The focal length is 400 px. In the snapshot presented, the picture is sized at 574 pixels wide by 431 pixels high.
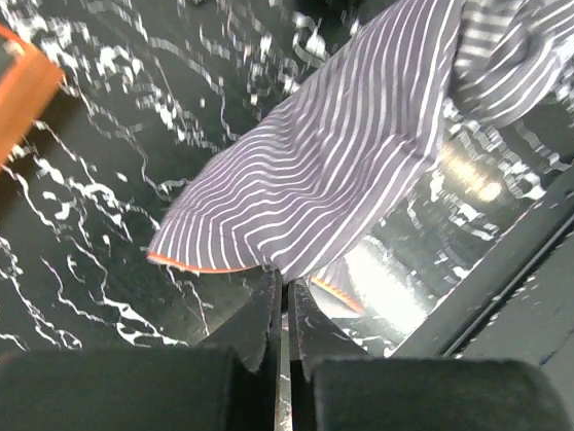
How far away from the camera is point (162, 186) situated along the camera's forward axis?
1.224 feet

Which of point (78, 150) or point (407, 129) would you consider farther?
point (78, 150)

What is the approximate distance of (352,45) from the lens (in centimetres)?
21.1

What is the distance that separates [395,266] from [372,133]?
20.1cm

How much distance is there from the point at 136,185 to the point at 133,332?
0.439ft

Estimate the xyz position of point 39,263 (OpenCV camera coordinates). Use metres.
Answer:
(-0.226, 0.044, 0.365)

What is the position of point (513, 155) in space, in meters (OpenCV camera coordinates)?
(0.215, -0.057, 0.376)

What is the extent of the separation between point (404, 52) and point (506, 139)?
0.250m

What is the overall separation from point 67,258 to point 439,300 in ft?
1.122

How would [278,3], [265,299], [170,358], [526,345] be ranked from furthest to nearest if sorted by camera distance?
[278,3], [526,345], [265,299], [170,358]

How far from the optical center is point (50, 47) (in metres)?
0.389

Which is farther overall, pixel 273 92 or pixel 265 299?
pixel 273 92

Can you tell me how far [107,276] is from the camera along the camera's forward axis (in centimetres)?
36.4

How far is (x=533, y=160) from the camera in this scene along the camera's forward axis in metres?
0.375

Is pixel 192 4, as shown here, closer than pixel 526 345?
No

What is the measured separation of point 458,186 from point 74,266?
0.362 metres

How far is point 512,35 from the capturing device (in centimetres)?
16.6

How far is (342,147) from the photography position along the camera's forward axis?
199 millimetres

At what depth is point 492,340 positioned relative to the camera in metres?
0.355

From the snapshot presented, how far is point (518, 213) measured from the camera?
0.370 metres

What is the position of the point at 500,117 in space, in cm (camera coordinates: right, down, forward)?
(9.7, -4.4, 18.0)

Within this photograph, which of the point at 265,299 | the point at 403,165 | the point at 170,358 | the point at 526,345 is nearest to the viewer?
the point at 170,358

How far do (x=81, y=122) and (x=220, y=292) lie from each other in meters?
0.206
